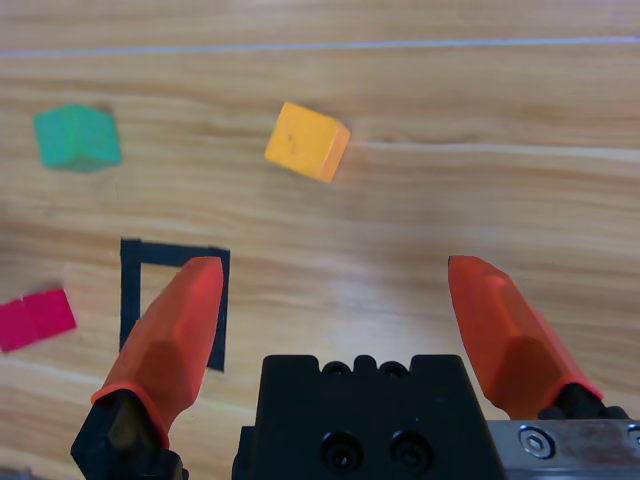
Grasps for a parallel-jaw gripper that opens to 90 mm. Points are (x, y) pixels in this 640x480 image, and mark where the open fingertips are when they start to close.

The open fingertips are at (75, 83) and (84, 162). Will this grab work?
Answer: No

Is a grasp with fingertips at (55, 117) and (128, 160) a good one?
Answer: Yes

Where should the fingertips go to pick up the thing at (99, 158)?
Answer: [[74, 181], [105, 100]]

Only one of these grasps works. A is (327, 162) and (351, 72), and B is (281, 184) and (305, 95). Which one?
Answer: B

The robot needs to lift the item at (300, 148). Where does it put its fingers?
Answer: [[309, 193], [328, 105]]

